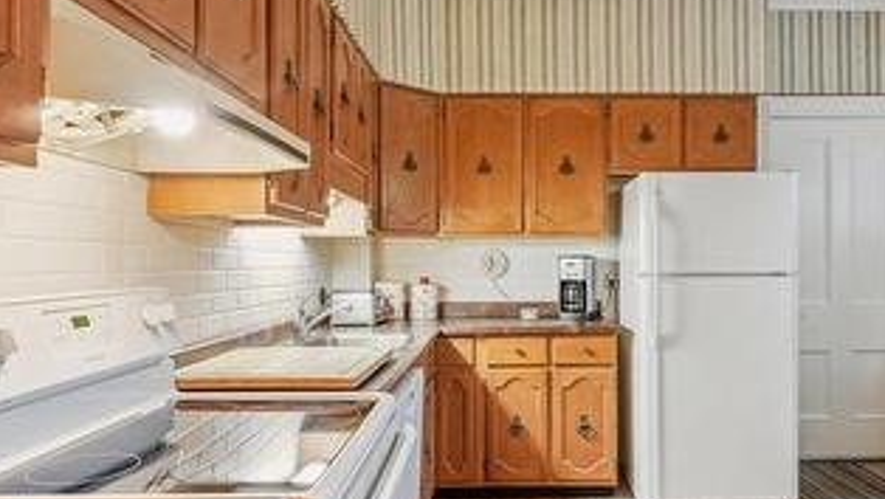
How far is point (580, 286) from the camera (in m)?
4.242
